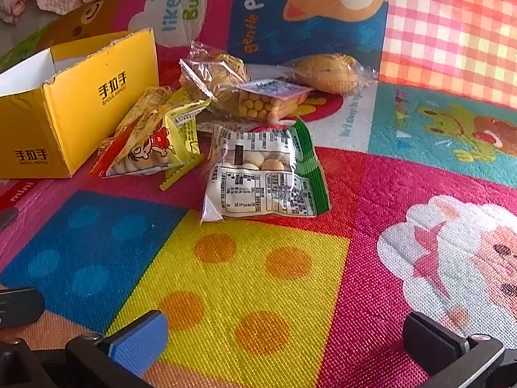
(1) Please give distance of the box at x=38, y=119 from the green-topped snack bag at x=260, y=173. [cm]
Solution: 17.1
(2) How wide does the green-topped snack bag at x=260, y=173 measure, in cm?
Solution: 6.6
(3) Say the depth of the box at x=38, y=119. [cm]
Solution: 20.5
